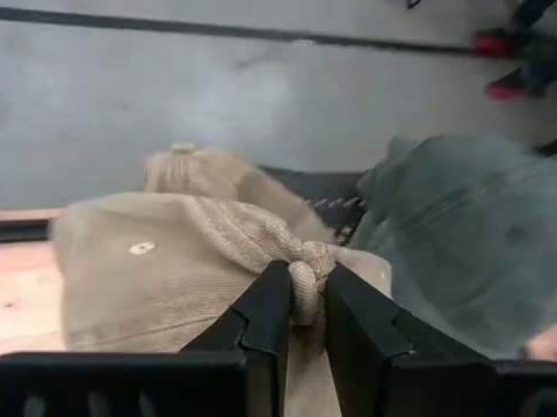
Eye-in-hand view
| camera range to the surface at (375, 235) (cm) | 31 |
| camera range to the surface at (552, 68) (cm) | 233 |
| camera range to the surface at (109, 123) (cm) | 141 |
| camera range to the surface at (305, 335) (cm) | 10 |
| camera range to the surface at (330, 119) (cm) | 180 |
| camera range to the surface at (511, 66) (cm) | 255 |
